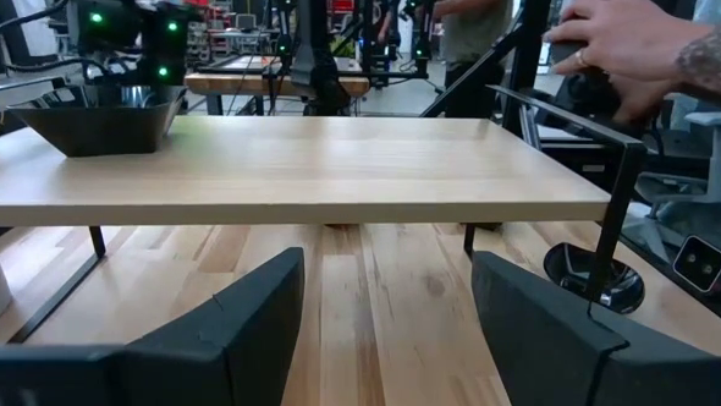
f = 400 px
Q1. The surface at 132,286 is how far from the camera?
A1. 0.369 m

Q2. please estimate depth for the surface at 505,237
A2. 0.478 m

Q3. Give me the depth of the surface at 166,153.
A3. 0.287 m

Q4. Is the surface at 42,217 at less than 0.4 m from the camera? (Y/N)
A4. Y

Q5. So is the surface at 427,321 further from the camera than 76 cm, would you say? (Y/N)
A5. N

